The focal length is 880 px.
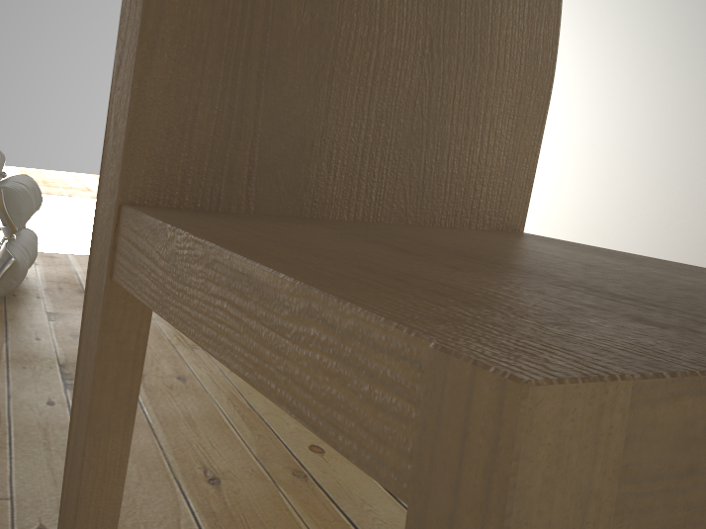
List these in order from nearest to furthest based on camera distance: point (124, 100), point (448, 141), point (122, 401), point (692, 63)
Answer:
point (124, 100) < point (122, 401) < point (448, 141) < point (692, 63)

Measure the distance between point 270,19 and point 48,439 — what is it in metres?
0.98

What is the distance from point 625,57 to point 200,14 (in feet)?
17.9

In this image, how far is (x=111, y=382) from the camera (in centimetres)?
59

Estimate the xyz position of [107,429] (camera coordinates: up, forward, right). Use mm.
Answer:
(-110, 594, -164)

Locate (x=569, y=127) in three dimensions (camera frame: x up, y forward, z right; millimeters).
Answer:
(961, 6078, 1510)

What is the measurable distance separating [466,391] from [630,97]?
5648mm

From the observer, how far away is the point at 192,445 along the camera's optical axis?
1401 mm

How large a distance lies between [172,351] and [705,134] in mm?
3883

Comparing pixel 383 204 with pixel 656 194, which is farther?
pixel 656 194

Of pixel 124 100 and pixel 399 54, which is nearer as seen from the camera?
pixel 124 100

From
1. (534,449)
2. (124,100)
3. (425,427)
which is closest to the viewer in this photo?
(534,449)

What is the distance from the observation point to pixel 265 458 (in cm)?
139

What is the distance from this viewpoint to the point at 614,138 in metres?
5.62

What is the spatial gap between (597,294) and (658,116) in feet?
17.2

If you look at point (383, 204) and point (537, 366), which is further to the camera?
point (383, 204)

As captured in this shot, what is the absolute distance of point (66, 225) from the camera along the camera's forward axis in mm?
3977

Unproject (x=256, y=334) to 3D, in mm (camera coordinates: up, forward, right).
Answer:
(-28, 359, -39)

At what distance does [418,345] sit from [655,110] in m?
5.43

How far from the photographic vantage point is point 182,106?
558 mm

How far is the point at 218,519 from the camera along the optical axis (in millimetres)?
1148

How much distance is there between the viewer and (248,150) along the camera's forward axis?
59cm

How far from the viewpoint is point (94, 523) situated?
61 cm
